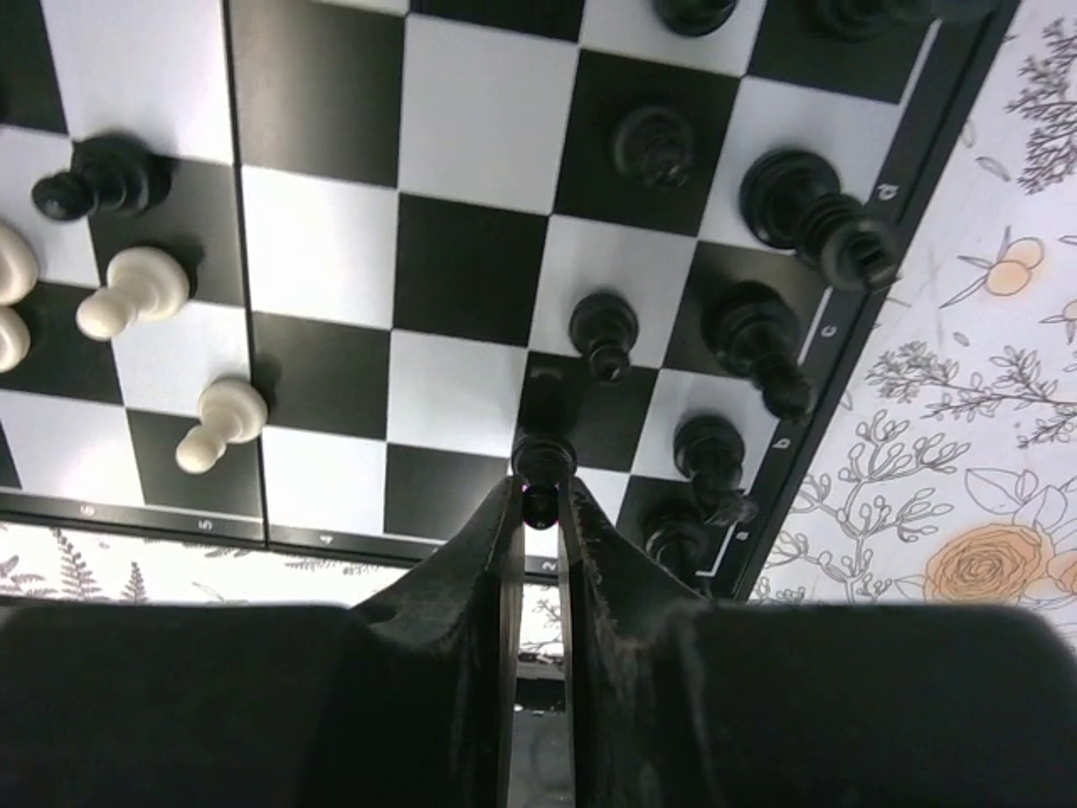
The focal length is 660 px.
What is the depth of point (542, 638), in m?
0.23
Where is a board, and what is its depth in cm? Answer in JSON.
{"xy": [394, 211], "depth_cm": 13.7}
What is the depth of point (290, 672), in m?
0.03
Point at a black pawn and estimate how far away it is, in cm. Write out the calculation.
Position in the image: (113, 177)
Opposite edges: (36, 183), (168, 170)
Span in pixels = sqrt((168 - 36)**2 + (183 - 170)**2) = 133 px
Actual span ~ 2.4 cm
Distance = focal length * actual span / span in pixels = 660 * 2.4 / 133 = 11.9 cm
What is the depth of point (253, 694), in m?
0.03
